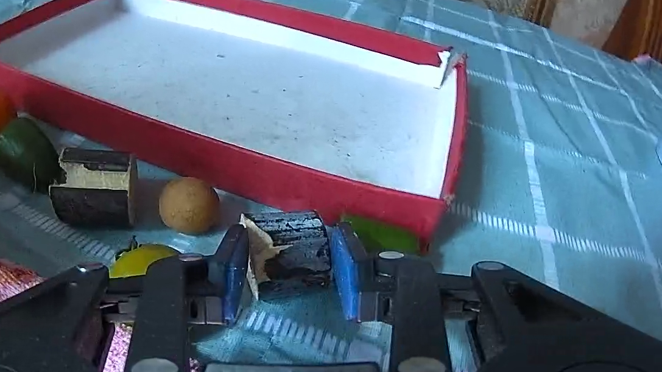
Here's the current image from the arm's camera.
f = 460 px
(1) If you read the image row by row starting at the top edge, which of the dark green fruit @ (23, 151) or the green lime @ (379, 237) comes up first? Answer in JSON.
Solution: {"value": "the dark green fruit"}
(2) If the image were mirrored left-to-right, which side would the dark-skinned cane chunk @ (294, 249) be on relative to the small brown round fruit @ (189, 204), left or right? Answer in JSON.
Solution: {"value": "left"}
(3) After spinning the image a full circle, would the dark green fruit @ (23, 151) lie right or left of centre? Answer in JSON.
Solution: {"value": "left"}
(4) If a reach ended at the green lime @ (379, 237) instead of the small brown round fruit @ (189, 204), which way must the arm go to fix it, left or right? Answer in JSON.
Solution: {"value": "left"}
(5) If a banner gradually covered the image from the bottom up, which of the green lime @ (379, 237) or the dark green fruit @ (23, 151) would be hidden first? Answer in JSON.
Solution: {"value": "the green lime"}
